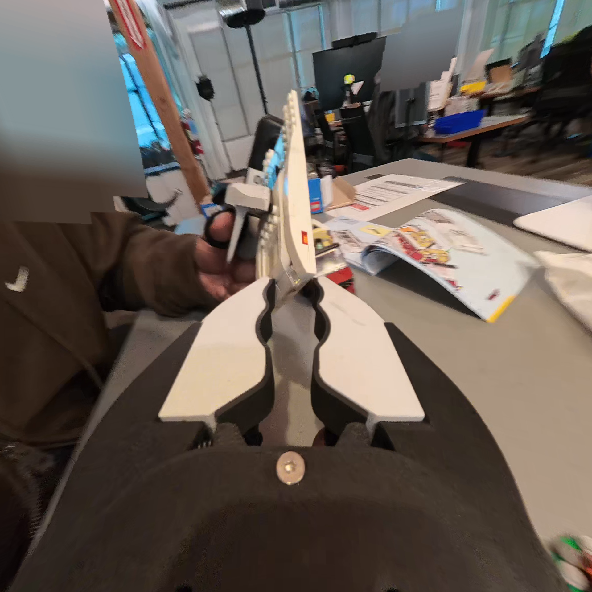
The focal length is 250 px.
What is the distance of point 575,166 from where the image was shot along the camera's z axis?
2647 millimetres

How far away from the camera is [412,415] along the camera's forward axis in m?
0.063

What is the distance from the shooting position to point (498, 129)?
2.093 meters

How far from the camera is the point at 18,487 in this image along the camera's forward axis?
0.176 m

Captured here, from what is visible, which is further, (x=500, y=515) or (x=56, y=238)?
(x=56, y=238)

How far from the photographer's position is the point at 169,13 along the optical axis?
4.396 m

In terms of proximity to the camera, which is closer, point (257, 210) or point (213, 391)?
point (213, 391)

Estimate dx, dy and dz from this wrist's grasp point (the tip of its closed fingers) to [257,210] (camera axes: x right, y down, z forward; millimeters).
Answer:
(-24, -47, 17)

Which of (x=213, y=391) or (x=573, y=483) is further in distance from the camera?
(x=573, y=483)

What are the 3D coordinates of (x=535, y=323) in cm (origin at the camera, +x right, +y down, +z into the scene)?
(22.1, 2.6, 23.0)

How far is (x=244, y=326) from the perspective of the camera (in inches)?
3.65

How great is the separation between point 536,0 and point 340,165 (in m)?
4.931

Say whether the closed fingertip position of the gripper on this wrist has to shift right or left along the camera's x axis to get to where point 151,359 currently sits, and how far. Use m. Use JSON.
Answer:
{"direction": "left", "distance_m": 0.168}

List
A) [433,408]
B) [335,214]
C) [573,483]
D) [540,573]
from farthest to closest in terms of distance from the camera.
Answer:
[335,214], [573,483], [433,408], [540,573]

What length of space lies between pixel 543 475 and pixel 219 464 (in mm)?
202

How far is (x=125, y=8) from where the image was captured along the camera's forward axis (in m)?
1.958

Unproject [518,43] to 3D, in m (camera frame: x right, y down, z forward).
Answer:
(4.120, -4.667, 4.593)

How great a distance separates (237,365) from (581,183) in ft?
12.014

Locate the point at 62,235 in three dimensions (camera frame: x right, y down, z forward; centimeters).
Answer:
(-26.2, -6.7, 27.8)

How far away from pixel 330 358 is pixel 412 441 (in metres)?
0.030

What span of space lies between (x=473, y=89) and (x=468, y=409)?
19.183ft

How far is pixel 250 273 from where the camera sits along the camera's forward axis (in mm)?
228

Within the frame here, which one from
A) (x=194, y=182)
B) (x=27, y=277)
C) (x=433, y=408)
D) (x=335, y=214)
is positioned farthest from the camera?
(x=194, y=182)

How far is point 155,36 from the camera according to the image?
3677 mm

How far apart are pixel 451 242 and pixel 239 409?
0.319m

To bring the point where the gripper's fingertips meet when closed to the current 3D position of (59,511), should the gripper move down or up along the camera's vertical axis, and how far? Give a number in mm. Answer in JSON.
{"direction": "down", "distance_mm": 49}

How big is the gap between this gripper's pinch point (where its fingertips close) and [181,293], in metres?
0.224
